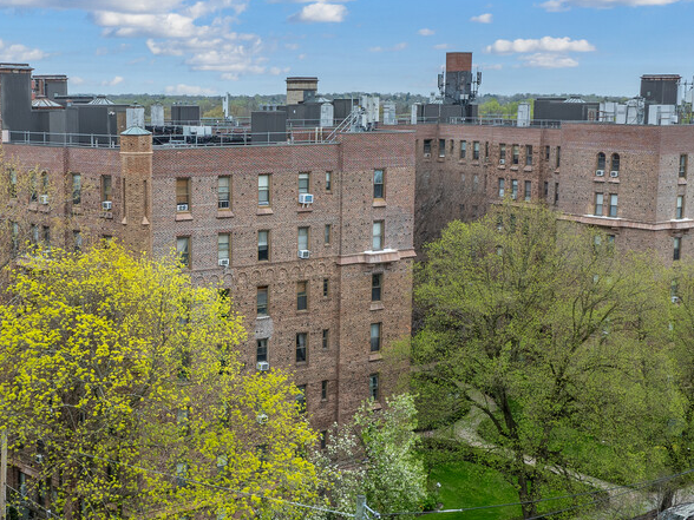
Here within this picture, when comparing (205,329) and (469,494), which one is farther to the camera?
(469,494)

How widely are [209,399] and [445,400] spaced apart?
532 inches

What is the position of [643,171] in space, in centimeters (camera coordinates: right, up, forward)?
(1740, 517, 5918)

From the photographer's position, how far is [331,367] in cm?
4889

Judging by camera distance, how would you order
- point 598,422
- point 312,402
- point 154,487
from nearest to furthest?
point 154,487, point 598,422, point 312,402

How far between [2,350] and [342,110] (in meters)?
34.9

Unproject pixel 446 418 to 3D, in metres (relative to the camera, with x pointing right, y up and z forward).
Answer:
(4.55, -7.24, 45.51)

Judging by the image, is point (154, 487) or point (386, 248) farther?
point (386, 248)

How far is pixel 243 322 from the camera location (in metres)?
44.8

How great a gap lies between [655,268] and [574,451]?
12916 millimetres

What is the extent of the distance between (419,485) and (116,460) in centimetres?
1064

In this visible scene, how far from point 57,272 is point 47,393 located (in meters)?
5.81

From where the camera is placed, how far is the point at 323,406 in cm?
4909

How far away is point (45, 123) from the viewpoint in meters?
50.4

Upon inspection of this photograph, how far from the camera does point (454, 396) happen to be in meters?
44.5

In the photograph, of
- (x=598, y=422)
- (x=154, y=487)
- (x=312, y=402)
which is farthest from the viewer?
(x=312, y=402)

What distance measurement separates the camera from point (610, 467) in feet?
127

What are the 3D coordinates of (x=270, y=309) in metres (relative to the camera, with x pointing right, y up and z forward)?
(-3.52, -2.30, 46.04)

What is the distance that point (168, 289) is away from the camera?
35.1 meters

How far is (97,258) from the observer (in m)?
35.7

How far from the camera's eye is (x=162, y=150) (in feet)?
137

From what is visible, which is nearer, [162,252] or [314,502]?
[314,502]

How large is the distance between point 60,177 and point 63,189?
2.01 feet
